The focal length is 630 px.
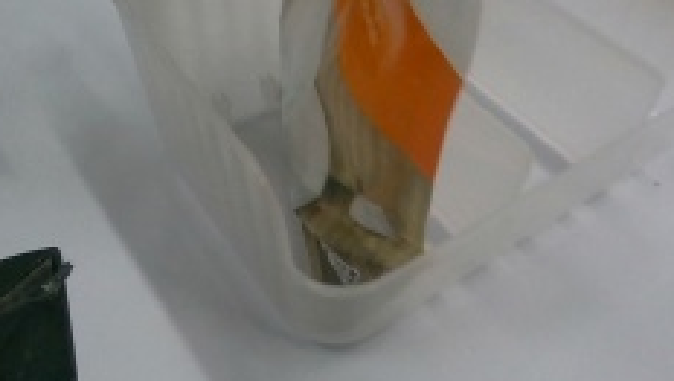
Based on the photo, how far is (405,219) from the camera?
0.190 m

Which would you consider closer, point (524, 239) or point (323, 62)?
point (323, 62)

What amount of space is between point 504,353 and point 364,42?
0.433 ft

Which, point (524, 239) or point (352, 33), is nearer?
point (352, 33)

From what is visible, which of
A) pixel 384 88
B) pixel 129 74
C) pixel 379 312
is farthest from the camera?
pixel 129 74

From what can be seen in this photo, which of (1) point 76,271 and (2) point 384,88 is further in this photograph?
(1) point 76,271

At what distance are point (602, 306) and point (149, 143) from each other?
0.207 meters

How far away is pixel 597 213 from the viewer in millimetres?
279

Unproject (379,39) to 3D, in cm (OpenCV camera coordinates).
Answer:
(1.0, -3.7, 15.9)

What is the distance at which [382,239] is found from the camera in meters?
0.209

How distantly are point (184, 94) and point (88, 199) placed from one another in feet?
0.293

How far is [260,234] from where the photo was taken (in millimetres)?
208

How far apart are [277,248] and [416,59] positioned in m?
0.075

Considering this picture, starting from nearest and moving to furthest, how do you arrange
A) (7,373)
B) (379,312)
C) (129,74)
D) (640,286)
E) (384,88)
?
(7,373), (384,88), (379,312), (640,286), (129,74)

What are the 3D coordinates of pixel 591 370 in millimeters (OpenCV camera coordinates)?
(94, 66, 230)

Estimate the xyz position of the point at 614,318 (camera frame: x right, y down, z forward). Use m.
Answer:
(0.108, 0.050, 0.244)

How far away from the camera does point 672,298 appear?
252 millimetres

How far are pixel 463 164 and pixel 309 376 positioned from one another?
126 millimetres

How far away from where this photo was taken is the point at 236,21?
0.890 feet

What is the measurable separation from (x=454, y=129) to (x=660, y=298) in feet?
0.386

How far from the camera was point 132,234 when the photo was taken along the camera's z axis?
0.258 metres

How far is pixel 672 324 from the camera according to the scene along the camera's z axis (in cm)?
24.5

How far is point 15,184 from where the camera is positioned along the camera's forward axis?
0.272 metres
